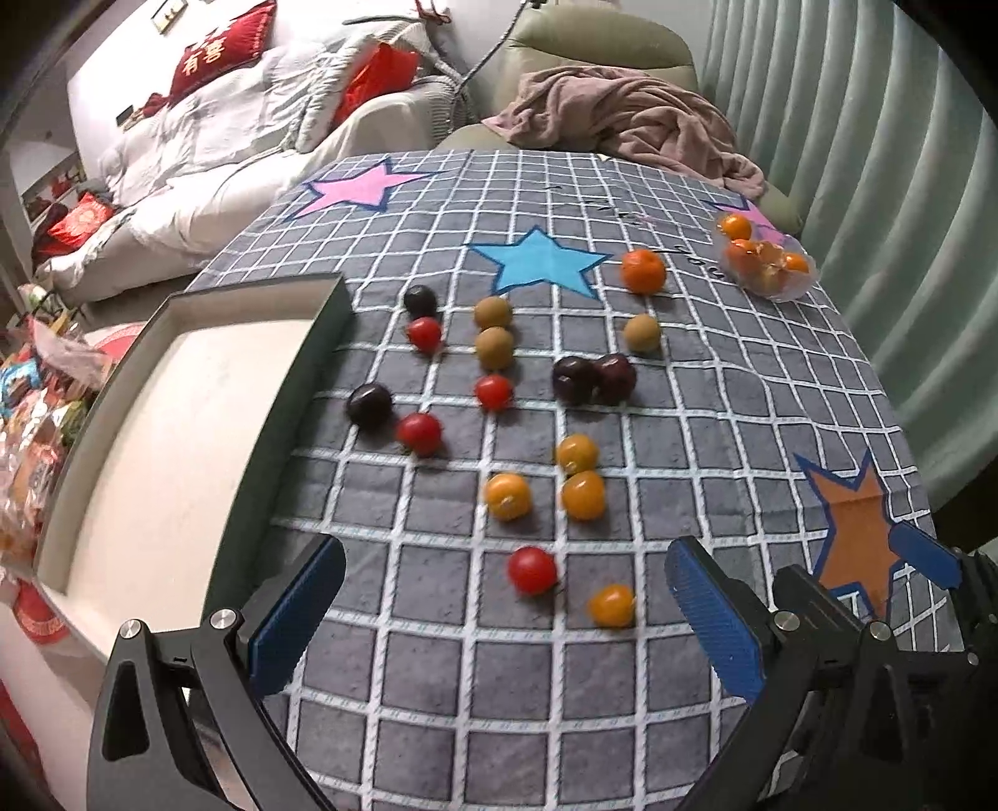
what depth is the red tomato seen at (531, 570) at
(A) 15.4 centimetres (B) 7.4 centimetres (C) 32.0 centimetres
(A)

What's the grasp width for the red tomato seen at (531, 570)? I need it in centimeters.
2.1 centimetres

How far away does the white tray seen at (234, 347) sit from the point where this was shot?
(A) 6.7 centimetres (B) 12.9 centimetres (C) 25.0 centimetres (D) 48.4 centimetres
(C)

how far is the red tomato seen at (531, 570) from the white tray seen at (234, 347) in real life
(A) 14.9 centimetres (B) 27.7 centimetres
(B)

